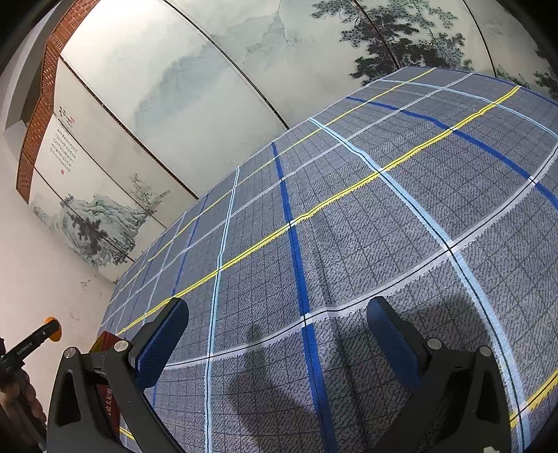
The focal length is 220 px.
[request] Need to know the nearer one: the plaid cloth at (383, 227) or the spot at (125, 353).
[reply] the spot at (125, 353)
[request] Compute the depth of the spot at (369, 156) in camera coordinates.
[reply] approximately 20.9 cm
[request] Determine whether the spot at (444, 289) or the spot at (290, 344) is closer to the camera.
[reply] the spot at (444, 289)
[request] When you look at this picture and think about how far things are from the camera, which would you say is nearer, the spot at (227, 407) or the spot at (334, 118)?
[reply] the spot at (227, 407)
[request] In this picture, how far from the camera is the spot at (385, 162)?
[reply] approximately 18.7 cm
